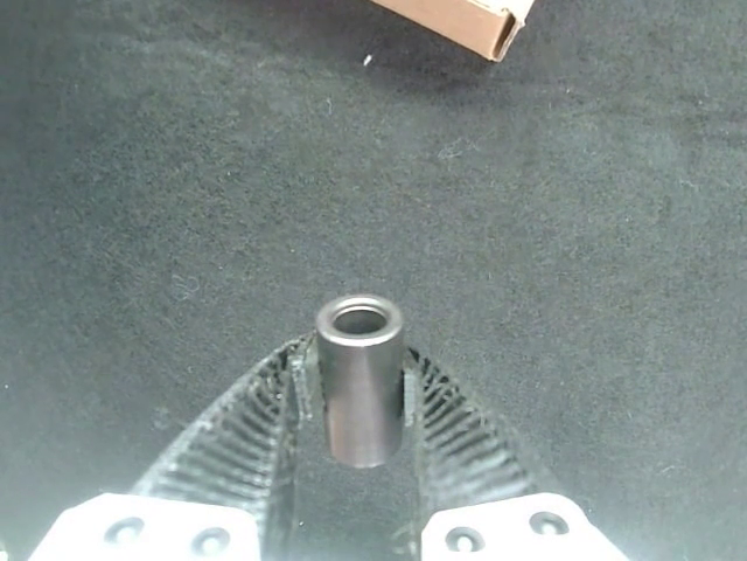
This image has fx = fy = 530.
To fit around the dark steel sleeve, the fingers should spread 0.7 inches.
The distance between the lens and the dark steel sleeve is 4.6 inches.
Tip to tip, the dark steel sleeve measures about 1.6 inches.
